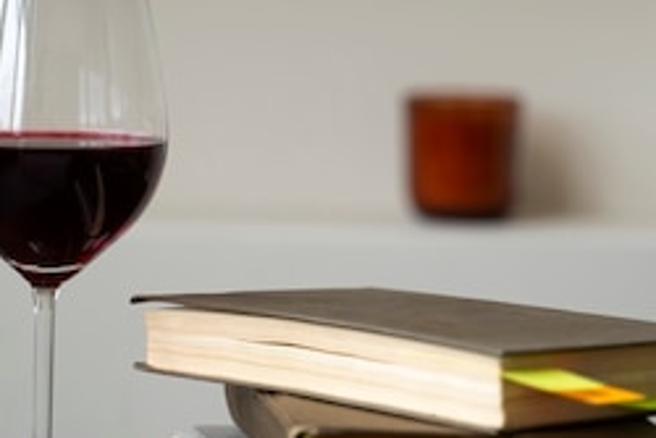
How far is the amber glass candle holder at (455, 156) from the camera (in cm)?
221.9
